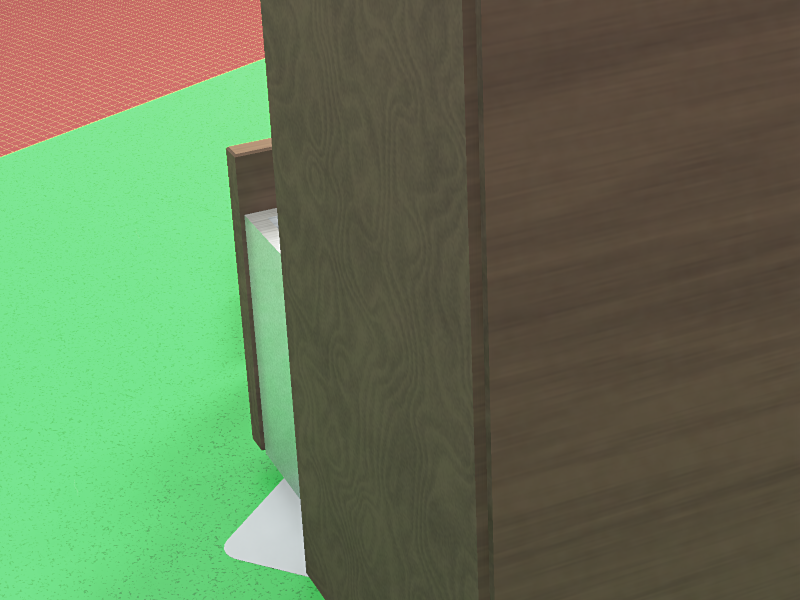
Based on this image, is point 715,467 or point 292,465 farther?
point 292,465

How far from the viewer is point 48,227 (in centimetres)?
112.2

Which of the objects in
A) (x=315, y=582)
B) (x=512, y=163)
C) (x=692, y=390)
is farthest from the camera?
(x=315, y=582)

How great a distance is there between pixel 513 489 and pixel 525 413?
0.03m

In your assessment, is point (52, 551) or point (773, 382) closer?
point (773, 382)

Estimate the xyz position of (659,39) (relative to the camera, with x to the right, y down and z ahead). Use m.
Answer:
(0.076, -0.077, 0.537)

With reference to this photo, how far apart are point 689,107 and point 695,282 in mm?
61

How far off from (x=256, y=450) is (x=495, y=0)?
1.362ft

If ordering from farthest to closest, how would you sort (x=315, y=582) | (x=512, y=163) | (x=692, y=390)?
(x=315, y=582), (x=692, y=390), (x=512, y=163)

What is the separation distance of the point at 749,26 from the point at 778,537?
19.4 centimetres

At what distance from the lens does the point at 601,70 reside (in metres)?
0.53

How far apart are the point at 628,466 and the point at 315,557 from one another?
210mm

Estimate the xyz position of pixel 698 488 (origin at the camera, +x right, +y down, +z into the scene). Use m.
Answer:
(0.101, 0.064, 0.619)

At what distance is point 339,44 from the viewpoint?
0.61 meters

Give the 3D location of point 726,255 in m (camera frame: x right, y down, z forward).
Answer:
(0.104, -0.014, 0.582)

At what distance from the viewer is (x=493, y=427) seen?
57.1 cm

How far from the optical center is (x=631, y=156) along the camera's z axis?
1.806ft

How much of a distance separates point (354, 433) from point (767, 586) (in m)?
0.16

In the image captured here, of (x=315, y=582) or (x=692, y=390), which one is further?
(x=315, y=582)

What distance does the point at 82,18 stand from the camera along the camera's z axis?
11.677 feet

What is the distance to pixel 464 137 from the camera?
52.8 centimetres

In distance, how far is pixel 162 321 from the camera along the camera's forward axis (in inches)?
39.56

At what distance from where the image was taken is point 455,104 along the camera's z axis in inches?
20.82
